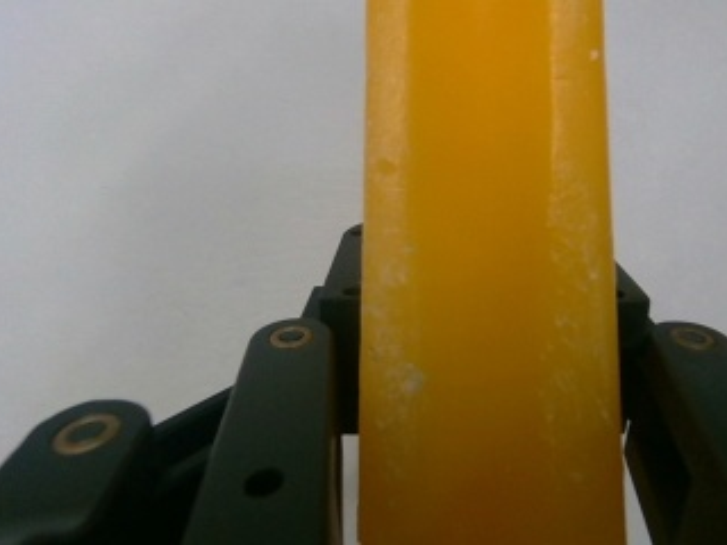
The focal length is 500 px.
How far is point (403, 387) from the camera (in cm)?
7.0
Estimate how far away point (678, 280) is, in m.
0.174
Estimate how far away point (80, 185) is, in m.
0.163
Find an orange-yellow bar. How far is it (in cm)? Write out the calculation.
Position in the image: (494, 462)
Opposite edges: (364, 272), (612, 272)
Size in the image = 612 - 364 = 248 px
True size ≈ 3.7 cm
Depth = focal length * true size / size in the image = 500 * 3.7 / 248 = 7.5 cm
